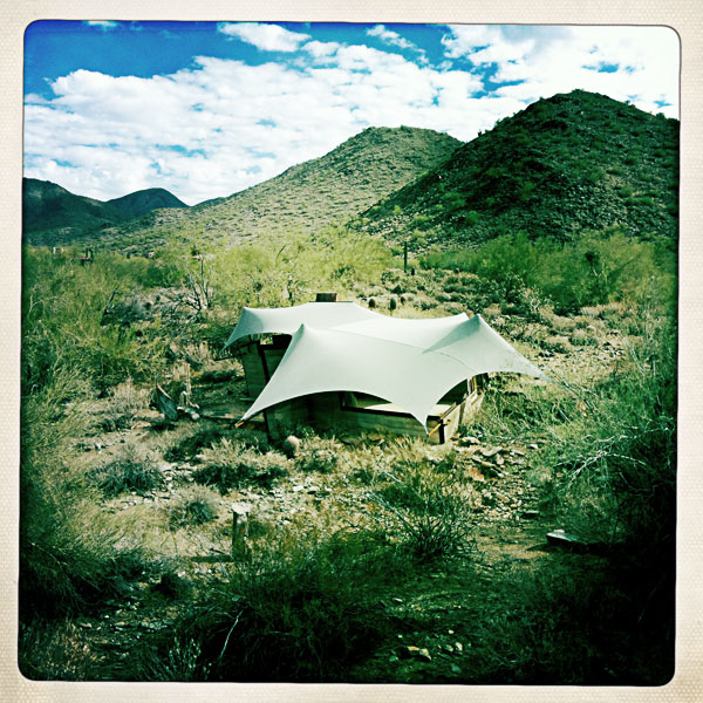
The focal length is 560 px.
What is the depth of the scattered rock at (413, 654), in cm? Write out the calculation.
Endpoints: (398, 650), (431, 655)
Physical size ≈ 12.2 cm
Size in pixels = √((431 − 398)² + (655 − 650)²) = 33 px
Distance from the camera = focal length × physical size / size in pixels = 560 × 12.2 / 33 = 207.0 cm
